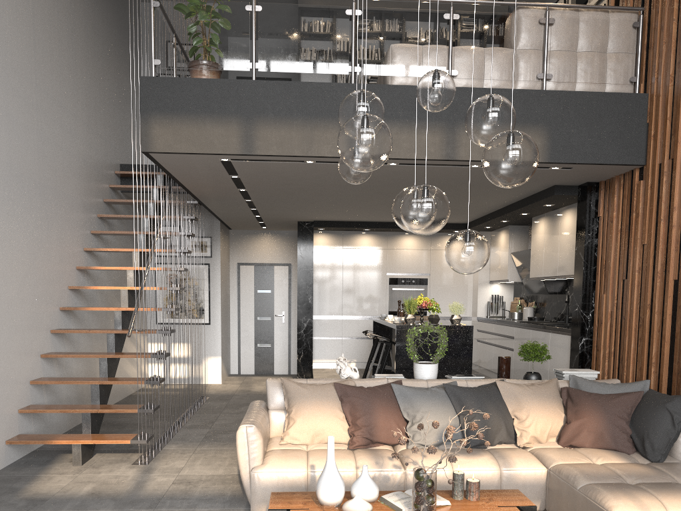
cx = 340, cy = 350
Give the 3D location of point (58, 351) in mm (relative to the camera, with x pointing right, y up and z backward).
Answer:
(-2915, -14, -6010)

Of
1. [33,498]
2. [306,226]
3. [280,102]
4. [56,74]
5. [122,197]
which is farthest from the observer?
[306,226]

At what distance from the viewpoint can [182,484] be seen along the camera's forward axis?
15.0 ft

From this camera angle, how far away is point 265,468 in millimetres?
3830

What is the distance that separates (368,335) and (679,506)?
484 cm

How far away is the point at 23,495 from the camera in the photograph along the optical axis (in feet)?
14.0

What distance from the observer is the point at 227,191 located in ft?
21.7

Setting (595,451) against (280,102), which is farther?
(280,102)

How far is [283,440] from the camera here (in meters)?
4.28

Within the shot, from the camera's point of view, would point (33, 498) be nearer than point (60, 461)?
Yes

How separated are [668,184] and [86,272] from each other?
6.01 meters

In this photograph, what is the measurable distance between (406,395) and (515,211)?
392 cm

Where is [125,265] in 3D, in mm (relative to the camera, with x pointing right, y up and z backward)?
(-3054, 1208, -8262)

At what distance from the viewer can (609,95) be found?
5.00 metres

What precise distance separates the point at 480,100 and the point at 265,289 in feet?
27.0

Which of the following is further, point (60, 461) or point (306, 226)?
point (306, 226)

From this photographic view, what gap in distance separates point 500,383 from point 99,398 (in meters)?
3.62

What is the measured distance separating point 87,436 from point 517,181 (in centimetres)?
427

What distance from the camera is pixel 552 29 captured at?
5.00 metres

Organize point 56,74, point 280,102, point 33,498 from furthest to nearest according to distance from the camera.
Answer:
point 56,74 > point 280,102 > point 33,498

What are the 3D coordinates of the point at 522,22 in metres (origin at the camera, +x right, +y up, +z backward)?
(1.55, 2.80, -4.97)

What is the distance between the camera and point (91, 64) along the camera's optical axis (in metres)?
6.91

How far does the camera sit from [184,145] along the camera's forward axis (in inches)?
190
